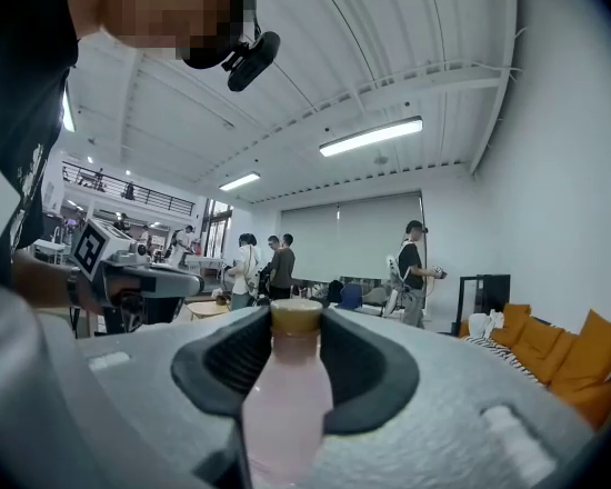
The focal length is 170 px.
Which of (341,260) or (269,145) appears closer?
(269,145)

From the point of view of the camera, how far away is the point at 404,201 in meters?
3.282

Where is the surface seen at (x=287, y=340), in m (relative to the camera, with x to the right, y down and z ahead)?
(-0.011, 0.062, 0.101)

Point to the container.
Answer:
(282,406)

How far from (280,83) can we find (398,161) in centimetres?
245.5

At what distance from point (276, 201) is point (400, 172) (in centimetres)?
350.1

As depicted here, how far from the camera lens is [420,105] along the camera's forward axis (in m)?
1.417

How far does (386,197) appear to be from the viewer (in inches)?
138.38

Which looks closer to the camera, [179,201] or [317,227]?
[317,227]

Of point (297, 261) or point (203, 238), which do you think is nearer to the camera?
point (297, 261)

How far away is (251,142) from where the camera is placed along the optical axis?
94.37 inches

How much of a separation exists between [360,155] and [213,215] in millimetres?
4960

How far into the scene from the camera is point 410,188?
3032 millimetres

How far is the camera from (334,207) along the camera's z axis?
417.7 centimetres

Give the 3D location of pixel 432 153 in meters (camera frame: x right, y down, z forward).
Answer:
(2.280, -1.521, 2.313)

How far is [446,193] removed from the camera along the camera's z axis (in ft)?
8.692

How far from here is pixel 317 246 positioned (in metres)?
4.350

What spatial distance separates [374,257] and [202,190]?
4784mm
